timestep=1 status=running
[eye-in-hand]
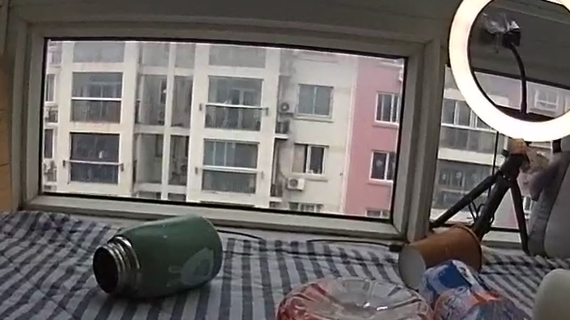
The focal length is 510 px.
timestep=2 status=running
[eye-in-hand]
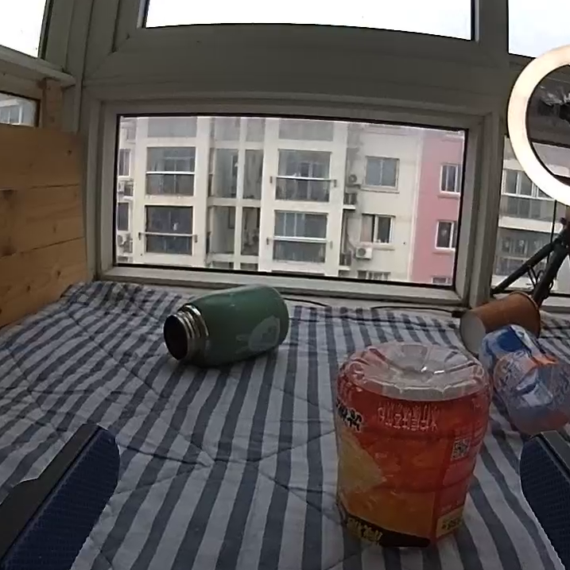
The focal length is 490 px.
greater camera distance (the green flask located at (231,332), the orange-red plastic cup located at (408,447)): green flask
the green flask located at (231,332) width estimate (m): 0.076
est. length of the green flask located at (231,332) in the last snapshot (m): 0.137
